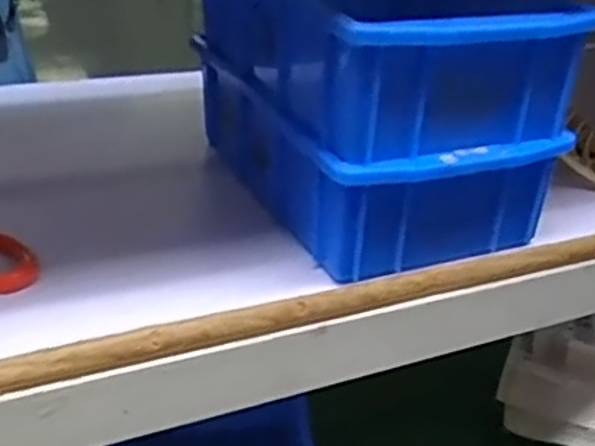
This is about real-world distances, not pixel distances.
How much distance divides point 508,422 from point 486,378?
0.133ft

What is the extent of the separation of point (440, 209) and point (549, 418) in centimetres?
28.9

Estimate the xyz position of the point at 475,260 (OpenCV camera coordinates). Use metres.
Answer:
(0.091, 0.019, 0.413)

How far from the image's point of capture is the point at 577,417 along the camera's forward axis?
588mm

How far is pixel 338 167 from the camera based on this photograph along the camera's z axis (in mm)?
355

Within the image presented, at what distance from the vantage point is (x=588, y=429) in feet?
1.93

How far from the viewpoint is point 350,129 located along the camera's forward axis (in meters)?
0.35

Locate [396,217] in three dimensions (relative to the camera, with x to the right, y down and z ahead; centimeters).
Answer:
(4.6, -0.2, 37.7)

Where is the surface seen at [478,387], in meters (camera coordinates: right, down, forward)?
(0.139, 0.127, 0.613)

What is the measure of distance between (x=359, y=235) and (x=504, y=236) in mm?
90

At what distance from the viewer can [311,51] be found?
1.216 ft

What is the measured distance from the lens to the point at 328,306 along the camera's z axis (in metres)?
0.38

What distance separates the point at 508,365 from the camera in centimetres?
60.8

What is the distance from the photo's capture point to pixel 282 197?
1.371 ft

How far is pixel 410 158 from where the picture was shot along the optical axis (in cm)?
35.9

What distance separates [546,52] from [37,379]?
0.26 m
